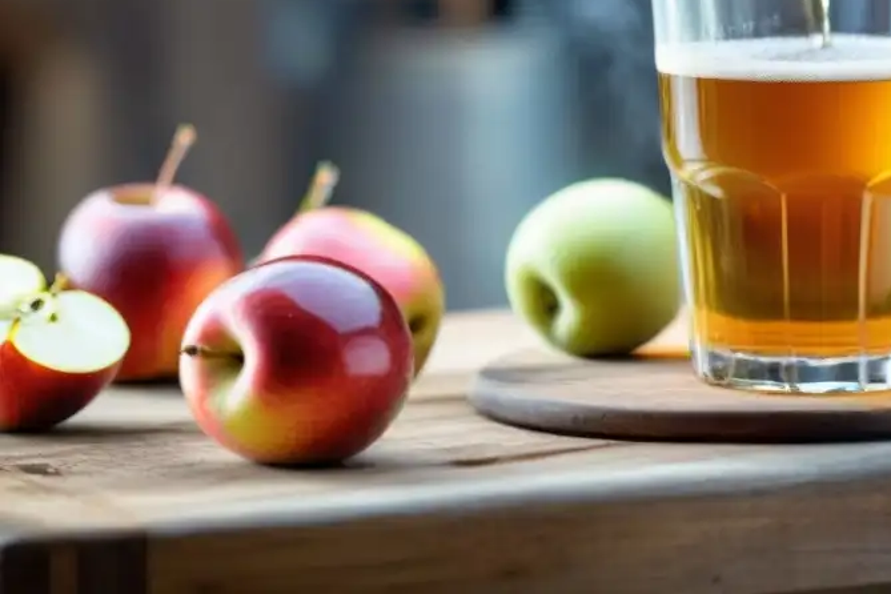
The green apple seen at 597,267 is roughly 5.4 centimeters across.
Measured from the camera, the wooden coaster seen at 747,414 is 91.7 centimeters away.
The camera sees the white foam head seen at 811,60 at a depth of 94.5 centimeters.
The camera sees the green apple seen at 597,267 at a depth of 102.5 centimeters.
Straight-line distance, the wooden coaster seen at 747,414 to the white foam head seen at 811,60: 9.9 centimeters.
